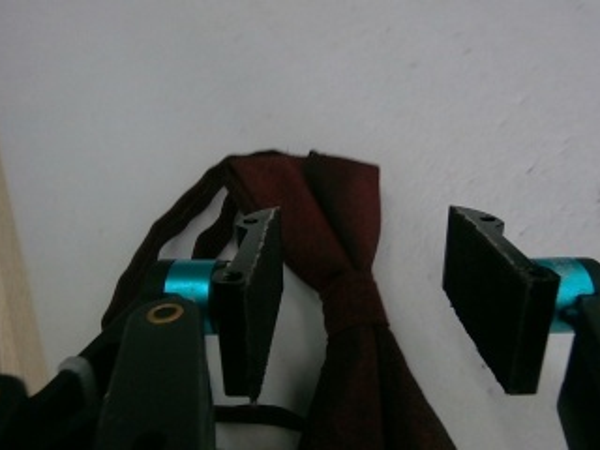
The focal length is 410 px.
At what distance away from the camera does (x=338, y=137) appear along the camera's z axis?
0.181m

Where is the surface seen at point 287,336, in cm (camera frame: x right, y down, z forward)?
(-0.4, 3.7, 13.6)

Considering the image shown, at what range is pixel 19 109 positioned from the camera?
0.196 metres

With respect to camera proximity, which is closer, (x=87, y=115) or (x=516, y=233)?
(x=516, y=233)

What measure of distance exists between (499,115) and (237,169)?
0.408 ft

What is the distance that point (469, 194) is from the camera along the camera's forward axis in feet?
0.538

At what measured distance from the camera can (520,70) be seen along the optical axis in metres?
0.202

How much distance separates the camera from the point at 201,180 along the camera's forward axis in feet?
0.558

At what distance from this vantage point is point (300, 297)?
133 millimetres

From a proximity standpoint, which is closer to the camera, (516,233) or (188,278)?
(188,278)

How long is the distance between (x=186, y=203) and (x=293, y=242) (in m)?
0.053

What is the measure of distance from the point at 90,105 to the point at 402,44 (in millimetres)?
159

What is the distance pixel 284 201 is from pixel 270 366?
56 millimetres

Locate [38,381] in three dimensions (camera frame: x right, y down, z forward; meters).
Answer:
(-0.082, 0.049, 0.132)

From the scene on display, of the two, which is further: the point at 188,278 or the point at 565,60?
the point at 565,60

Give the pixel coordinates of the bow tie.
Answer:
(344, 272)

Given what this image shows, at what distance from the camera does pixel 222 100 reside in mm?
196

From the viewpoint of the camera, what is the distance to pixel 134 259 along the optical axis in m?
0.153
